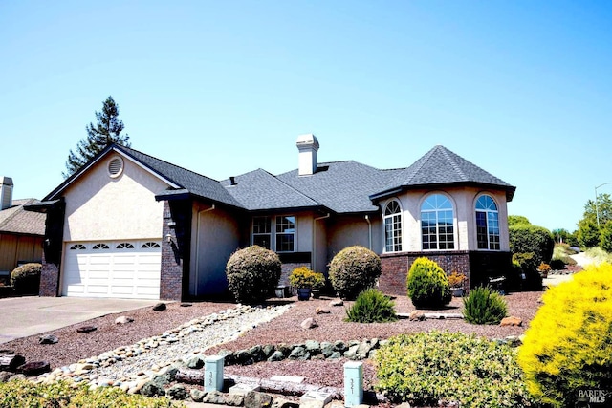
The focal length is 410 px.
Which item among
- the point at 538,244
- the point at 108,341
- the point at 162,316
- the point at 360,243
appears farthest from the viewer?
the point at 538,244

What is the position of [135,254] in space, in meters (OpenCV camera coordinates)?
(-6.60, 1.96, 15.94)

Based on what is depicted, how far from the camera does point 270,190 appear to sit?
19312 millimetres

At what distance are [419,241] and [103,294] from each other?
1233 cm

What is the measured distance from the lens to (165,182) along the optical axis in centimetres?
1538

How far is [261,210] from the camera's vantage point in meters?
17.5

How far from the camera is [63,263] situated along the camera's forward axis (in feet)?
56.5

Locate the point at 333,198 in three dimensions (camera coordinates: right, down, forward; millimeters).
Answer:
(1276, -269, 19297)

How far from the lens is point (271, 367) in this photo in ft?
22.9

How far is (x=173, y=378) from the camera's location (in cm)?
655

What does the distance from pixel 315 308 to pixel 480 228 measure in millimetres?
7085

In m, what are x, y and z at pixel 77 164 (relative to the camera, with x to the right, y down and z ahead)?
(-21.77, -3.74, 39.34)

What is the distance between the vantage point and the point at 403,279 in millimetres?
15305

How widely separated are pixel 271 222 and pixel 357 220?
383 cm

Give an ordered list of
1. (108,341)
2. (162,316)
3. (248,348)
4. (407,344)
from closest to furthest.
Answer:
(407,344)
(248,348)
(108,341)
(162,316)

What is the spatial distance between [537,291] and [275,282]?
9.06 m

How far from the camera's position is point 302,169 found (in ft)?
73.4

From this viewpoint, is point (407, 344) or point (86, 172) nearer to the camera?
point (407, 344)

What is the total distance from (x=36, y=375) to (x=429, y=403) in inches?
266

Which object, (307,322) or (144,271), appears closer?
(307,322)

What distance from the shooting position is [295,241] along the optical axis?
56.9ft

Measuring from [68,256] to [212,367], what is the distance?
1419cm

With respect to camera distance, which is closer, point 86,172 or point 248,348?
point 248,348
